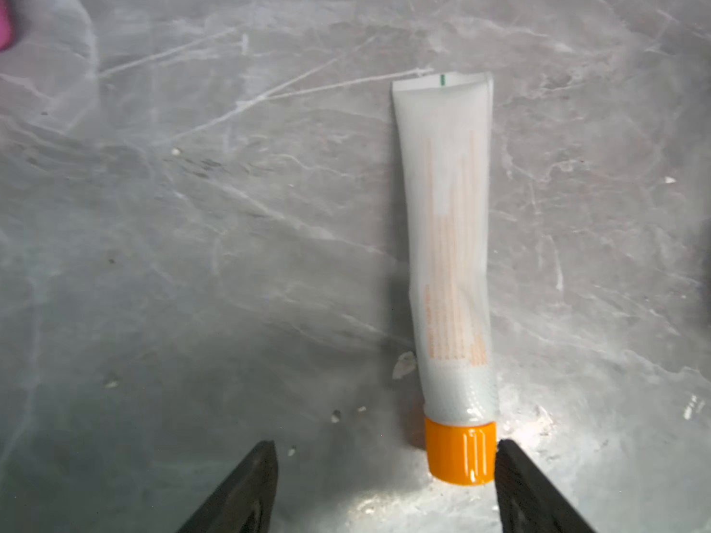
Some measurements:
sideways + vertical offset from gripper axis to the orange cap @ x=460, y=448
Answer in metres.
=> Go 0.025 m right and 0.021 m down.
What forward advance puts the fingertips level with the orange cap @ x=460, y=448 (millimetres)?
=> Close to 17 mm.
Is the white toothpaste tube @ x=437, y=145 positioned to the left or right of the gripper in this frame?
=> right
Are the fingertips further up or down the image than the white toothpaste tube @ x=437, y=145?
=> The fingertips are further down in the image.
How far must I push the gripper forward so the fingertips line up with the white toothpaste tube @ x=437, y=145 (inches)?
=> The white toothpaste tube @ x=437, y=145: 3.9 in.
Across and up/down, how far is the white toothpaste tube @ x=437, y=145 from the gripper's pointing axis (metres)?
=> It's 0.020 m right and 0.070 m up.
